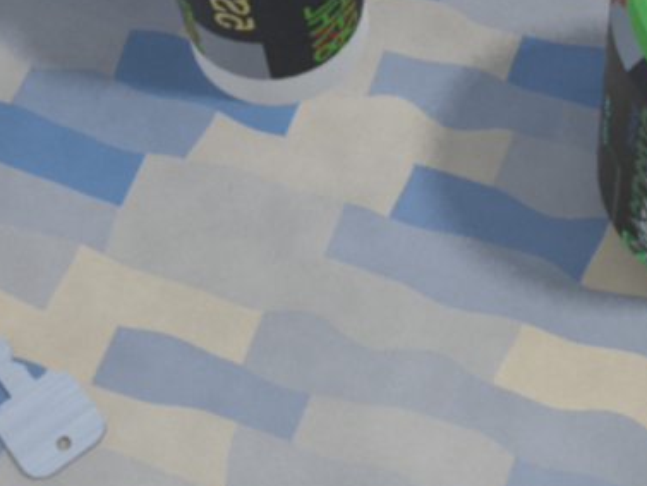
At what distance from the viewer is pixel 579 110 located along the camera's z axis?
1.672 feet

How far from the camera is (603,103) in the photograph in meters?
0.457

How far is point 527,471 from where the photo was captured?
1.539 feet

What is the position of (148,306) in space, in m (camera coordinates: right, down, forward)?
(-0.048, 0.017, 0.498)

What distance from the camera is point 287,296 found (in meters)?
0.496

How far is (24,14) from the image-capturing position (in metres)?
0.540

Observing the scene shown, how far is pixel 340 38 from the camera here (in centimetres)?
50.3

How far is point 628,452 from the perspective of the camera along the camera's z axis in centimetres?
46.8

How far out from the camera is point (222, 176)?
0.512 metres

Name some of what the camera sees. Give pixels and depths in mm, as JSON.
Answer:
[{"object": "key", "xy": [36, 406], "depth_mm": 487}]
